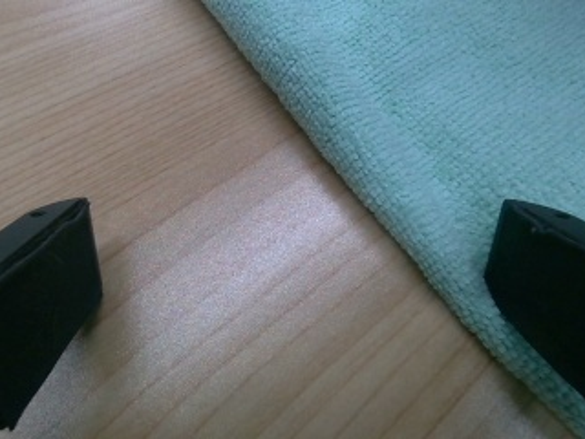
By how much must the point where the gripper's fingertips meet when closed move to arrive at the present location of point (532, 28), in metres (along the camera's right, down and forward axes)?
(0.069, -0.059, 0.010)

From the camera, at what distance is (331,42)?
10.7 centimetres

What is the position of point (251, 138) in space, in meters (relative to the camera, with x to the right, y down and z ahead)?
(-0.012, -0.023, 0.112)

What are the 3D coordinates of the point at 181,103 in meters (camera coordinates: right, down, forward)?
(-0.033, -0.034, 0.115)

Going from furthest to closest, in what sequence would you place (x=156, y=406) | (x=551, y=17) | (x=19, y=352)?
(x=551, y=17), (x=156, y=406), (x=19, y=352)

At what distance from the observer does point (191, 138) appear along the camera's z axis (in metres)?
0.111

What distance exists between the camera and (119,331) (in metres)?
0.089

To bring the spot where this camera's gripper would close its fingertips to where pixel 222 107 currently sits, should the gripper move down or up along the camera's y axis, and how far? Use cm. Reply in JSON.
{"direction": "up", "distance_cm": 3.5}

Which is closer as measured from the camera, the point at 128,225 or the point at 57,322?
the point at 57,322

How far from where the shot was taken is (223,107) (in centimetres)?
11.6

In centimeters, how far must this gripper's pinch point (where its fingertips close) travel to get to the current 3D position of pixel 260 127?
3.1

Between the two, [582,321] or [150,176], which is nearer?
[582,321]

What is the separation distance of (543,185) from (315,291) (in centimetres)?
6.1

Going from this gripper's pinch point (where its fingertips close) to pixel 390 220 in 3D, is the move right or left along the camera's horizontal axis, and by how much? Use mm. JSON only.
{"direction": "right", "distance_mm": 20}

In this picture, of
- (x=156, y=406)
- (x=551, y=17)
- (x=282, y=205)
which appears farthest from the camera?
(x=551, y=17)

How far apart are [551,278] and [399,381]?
0.038 meters

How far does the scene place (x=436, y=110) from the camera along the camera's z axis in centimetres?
10.6

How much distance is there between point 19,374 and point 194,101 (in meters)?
0.083

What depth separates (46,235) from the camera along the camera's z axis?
0.067 meters

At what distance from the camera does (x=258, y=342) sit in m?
0.091

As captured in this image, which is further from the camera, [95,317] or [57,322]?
[95,317]

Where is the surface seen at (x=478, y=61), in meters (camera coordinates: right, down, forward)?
(0.051, -0.044, 0.113)

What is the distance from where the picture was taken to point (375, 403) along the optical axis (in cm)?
8.8

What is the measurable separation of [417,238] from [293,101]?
0.046 m

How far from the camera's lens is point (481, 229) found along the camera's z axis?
94 millimetres

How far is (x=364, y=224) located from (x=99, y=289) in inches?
2.63

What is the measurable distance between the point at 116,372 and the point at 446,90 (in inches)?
4.26
